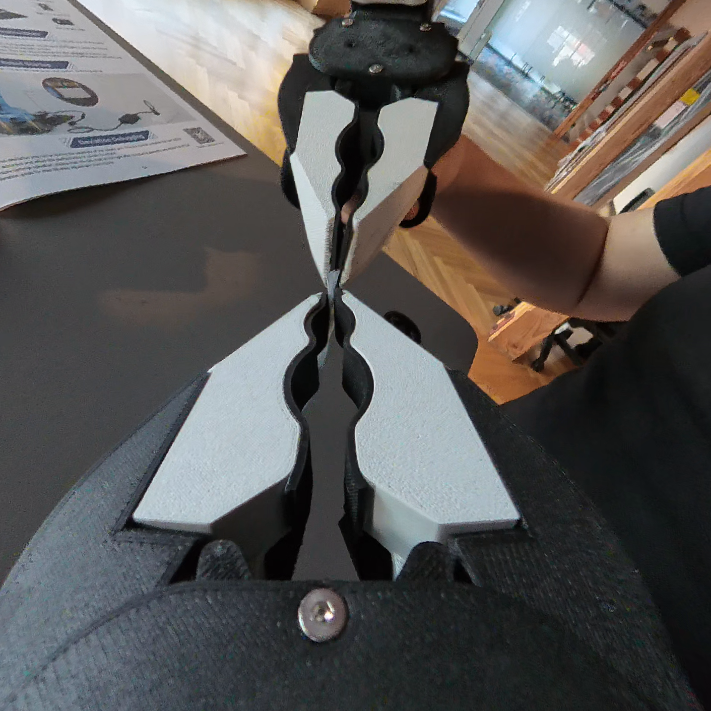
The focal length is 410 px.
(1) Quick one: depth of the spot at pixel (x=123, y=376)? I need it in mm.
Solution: 191 millimetres
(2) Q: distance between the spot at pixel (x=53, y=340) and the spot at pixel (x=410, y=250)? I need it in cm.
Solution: 262.8 centimetres
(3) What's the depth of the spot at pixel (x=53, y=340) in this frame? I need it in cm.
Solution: 18.3 centimetres
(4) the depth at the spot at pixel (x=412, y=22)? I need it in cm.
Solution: 20.0 centimetres
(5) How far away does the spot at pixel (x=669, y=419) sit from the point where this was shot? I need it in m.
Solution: 0.223 metres
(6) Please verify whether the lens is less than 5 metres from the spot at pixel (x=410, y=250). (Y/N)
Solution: Y
